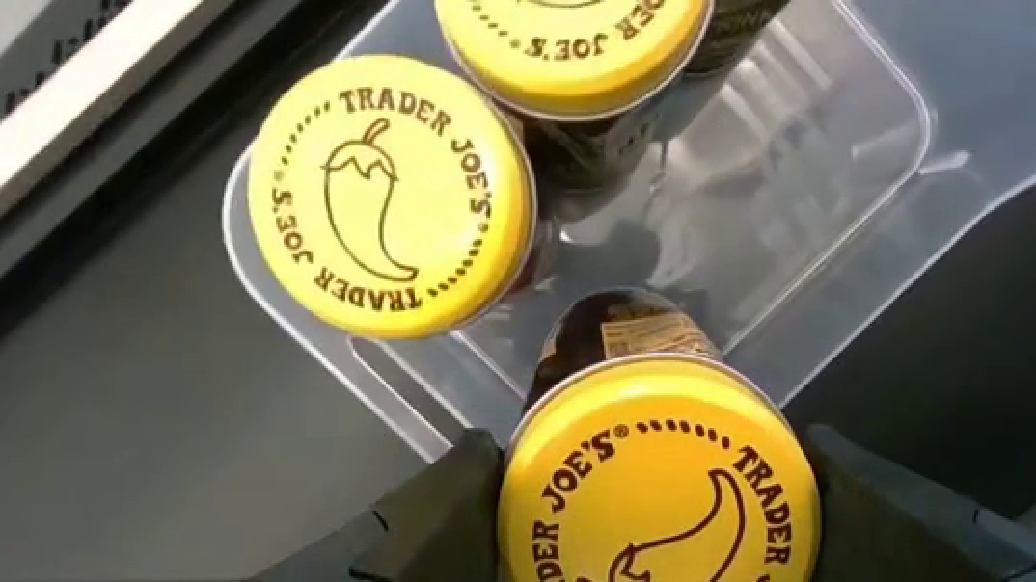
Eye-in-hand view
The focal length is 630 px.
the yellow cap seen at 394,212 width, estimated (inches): 1.7
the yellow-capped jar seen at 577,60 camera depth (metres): 0.092
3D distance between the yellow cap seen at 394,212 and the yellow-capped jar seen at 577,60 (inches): 1.4
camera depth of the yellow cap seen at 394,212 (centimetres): 9.4
